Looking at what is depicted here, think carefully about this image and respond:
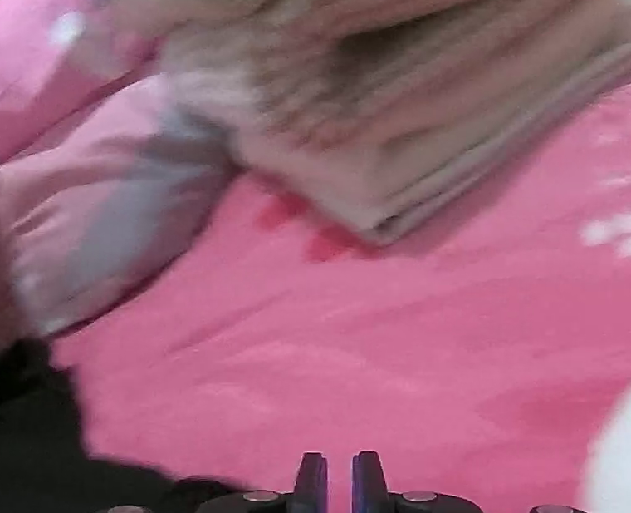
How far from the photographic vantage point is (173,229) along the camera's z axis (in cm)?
45.3

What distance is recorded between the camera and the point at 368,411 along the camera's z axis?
0.719 feet

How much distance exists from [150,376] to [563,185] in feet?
0.78

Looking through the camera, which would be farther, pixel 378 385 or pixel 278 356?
pixel 278 356

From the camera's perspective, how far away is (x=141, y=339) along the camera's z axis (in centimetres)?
37.2

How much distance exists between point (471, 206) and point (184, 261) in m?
0.23

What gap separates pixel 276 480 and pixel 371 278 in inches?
4.64

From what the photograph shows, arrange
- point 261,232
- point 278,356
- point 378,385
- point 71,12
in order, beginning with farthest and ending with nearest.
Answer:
point 71,12, point 261,232, point 278,356, point 378,385

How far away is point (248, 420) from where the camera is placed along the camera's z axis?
25.0cm

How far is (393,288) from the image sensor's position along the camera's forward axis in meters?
0.28

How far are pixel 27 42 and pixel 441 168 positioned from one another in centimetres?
40.2

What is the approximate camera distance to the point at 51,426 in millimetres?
324

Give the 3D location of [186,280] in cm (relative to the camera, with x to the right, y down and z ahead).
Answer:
(-8.8, 1.6, 41.3)

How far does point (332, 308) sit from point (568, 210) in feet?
0.39

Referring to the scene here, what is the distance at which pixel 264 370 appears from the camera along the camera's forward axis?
277 mm

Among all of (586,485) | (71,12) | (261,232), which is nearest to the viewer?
(586,485)

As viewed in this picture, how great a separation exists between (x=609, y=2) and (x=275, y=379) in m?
0.28

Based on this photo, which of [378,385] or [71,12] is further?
[71,12]

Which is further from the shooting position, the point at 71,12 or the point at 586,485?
the point at 71,12

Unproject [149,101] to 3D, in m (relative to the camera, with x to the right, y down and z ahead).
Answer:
(-0.143, -0.134, 0.508)

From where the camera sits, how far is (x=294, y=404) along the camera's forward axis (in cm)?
24.3

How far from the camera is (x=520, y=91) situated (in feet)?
1.02

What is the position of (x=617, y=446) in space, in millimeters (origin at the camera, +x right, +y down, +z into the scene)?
(84, 52, 152)
